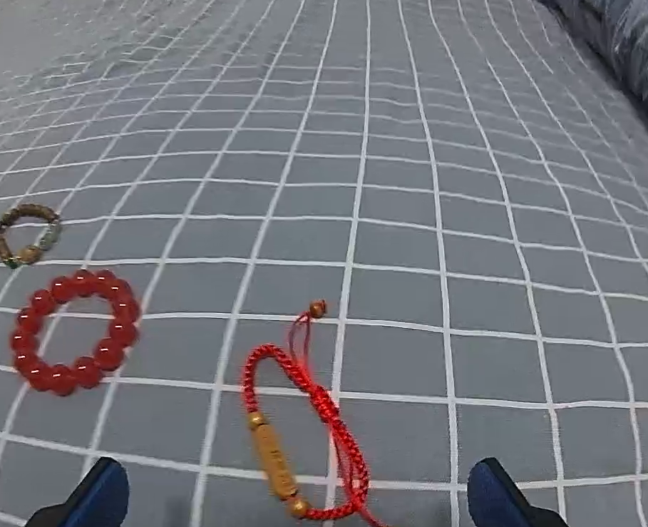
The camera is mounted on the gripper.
Q1. Is the distance from the camera to the point at (289, 510) greater than the distance to the point at (449, 181)? True or false?
A1. false

Q2. Next, the distance between the point at (449, 181) and the point at (11, 155). No need to be exact. Answer in a sentence.
A2. A string stretched from the point at (449, 181) to the point at (11, 155) would measure 374 mm.

Q3. which one is more distant the point at (365, 187) or the point at (42, 128)
Answer in a sentence.
A3. Of the point at (365, 187) and the point at (42, 128), the one with the larger depth is the point at (42, 128).

Q4. Of the point at (468, 310) and the point at (148, 369), which lies nearer to the camera? Answer in a sentence.
A4. Measured from the camera, the closer of the point at (468, 310) and the point at (148, 369) is the point at (148, 369).

Q5. Please give distance of the point at (289, 510) from the point at (365, 187). No need to be exact. Answer in a sentence.
A5. The distance separating the point at (289, 510) and the point at (365, 187) is roughly 198 mm.

Q6. Estimate the camera's range to the point at (11, 155). No need to be exact. Answer in a sentence.
A6. Relative to the camera, the point at (11, 155) sits at a depth of 324 mm.

